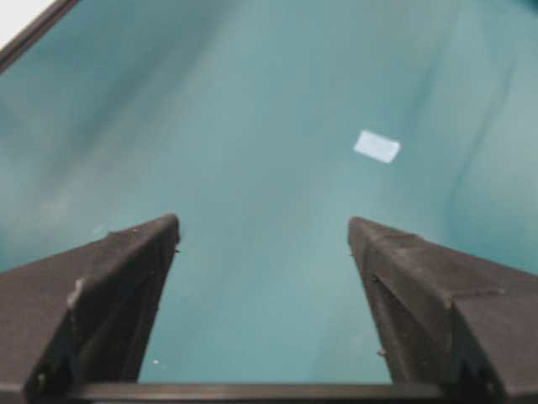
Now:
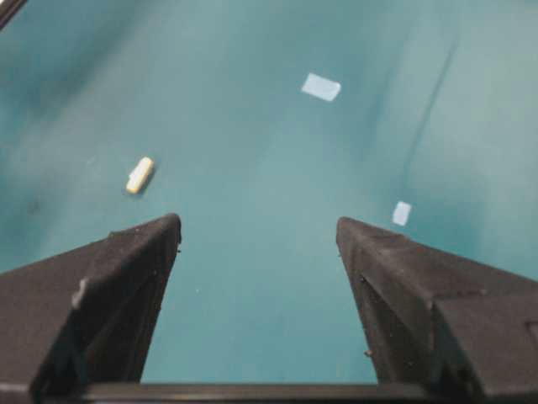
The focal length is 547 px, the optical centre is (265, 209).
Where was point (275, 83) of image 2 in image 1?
[323, 141]
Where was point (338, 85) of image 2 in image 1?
[396, 145]
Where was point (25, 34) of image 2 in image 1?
[34, 80]
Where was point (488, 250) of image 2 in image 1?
out of view
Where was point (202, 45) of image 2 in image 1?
[238, 97]
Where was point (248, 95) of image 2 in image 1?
[291, 154]
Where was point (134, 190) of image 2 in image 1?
hidden
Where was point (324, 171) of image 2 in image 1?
hidden
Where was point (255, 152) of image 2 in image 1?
[301, 221]
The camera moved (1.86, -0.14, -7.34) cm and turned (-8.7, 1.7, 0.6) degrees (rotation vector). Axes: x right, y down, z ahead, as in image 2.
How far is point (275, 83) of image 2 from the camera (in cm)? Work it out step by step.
Same point in image 1: (323, 141)
Lens distortion: small
Without the rotation = (323, 141) rotated by (8.7, -1.7, -0.6) degrees = (307, 54)
Parallax in x = 307 - 275 = 32 px
Pixels from centre = 307 - 265 = 42 px
Depth = (focal length · move right - pixels from centre · move ahead) / parallax = (547 · 1.86 - 42 · (-7.34)) / 32 = (1017.42 - (-308.28)) / 32 = 1325.7 / 32 = 41.4 cm
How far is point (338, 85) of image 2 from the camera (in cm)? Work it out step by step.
Same point in image 1: (396, 145)
Lens distortion: small
Without the rotation = (396, 145) rotated by (8.7, -1.7, -0.6) degrees = (381, 58)
Parallax in x = 381 - 338 = 43 px
Pixels from centre = 381 - 265 = 116 px
Depth = (focal length · move right - pixels from centre · move ahead) / parallax = (547 · 1.86 - 116 · (-7.34)) / 43 = (1017.42 - (-851.44)) / 43 = 1868.86 / 43 = 43.5 cm
